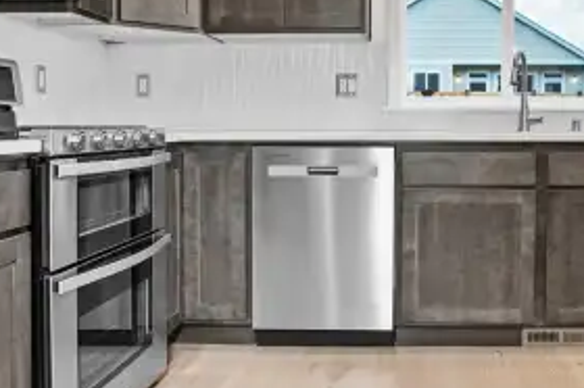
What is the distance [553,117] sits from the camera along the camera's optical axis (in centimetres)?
344

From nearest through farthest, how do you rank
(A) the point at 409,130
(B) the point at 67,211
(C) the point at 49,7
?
(B) the point at 67,211, (C) the point at 49,7, (A) the point at 409,130

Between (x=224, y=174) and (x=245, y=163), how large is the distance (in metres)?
0.10

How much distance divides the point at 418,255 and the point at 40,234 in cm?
154

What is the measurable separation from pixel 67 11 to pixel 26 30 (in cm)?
40

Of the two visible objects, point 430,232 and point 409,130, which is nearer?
point 430,232

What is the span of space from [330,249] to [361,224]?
6.7 inches

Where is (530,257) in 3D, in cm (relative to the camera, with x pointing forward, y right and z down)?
(297, 101, 27)

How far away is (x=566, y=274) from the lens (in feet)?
9.67

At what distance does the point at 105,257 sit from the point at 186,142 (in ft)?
2.80

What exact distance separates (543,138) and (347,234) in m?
0.92

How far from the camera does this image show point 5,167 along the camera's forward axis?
197cm

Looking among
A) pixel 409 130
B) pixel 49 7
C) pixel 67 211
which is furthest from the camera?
pixel 409 130

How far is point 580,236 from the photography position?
9.59 feet

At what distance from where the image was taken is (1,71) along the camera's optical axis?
259 cm

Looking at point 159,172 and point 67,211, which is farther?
point 159,172

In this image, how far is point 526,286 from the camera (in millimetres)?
2982

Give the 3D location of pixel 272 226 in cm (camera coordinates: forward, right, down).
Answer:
(312, -7, 13)

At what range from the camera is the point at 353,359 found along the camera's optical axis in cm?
302

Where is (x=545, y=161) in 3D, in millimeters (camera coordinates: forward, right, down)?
(2927, 1069, -132)

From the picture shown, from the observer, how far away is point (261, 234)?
3139 mm

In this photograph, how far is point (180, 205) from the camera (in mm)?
3188

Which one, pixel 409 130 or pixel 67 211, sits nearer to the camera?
pixel 67 211
